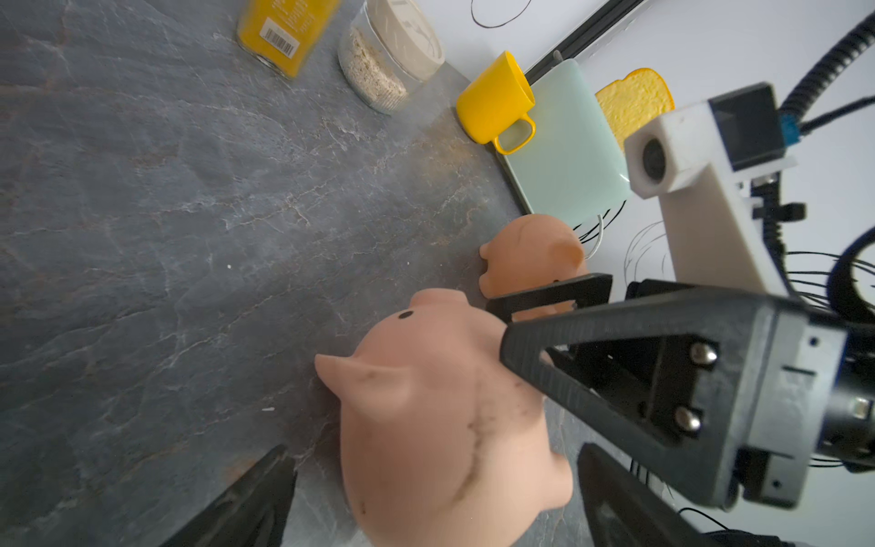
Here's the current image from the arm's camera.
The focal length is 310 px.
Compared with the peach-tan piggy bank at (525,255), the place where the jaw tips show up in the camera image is lower.
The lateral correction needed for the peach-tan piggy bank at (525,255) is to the right.
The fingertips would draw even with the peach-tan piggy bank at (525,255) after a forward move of 21.4 centimetres.
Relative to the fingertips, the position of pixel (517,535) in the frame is lower.
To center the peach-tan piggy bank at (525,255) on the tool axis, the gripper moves 8.9 centimetres to the right and 3.0 centimetres down.
